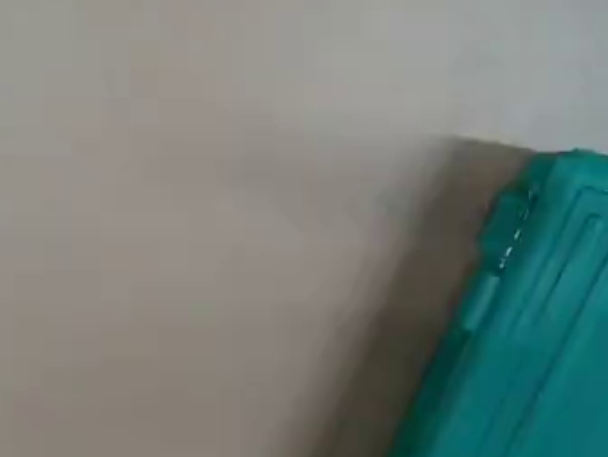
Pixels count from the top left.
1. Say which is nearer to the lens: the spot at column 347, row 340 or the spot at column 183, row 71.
spot at column 183, row 71
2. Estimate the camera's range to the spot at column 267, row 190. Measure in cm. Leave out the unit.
41.6
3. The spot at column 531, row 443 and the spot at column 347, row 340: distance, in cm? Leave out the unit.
13.6
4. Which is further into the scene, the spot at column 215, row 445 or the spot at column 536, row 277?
spot at column 215, row 445
